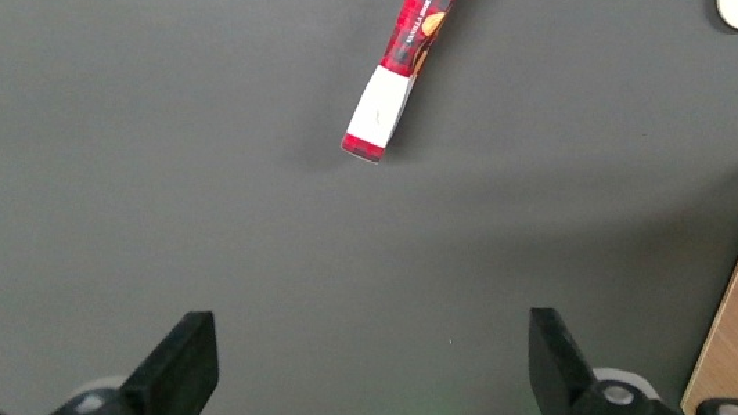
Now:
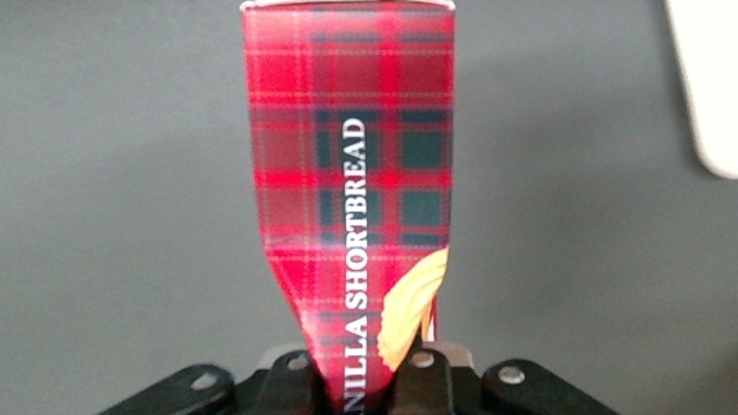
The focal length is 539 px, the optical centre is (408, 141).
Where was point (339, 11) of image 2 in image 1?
moved
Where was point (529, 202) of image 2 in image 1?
[585, 34]
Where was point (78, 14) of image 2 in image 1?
out of view
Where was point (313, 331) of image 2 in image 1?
moved
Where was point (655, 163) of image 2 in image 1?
[683, 14]
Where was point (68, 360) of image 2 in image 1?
[220, 122]
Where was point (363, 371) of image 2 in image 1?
moved
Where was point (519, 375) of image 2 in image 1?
on the gripper
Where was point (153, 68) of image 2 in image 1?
out of view
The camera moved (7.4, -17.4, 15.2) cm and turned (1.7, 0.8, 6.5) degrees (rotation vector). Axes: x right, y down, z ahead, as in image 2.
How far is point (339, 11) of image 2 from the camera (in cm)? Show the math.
Same point in image 1: it moved, so can't triangulate
Depth by eye ≈ 9.8 cm
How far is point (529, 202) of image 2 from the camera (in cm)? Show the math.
Same point in image 1: (585, 34)
Lens distortion: small
Without the rotation = (585, 34) rotated by (-1.7, -0.8, -6.5) degrees = (564, 32)
Disparity in y = 32 - 202 = -170 px
Pixels from centre = 32 - 141 = -109 px
Depth = (focal length × move down - pixels from centre × move ahead) / disparity = (539 × (-17.4) - (-109) × 15.2) / (-170) = (-9378.6 - (-1656.8)) / (-170) = -7721.8 / (-170) = 45.4 cm
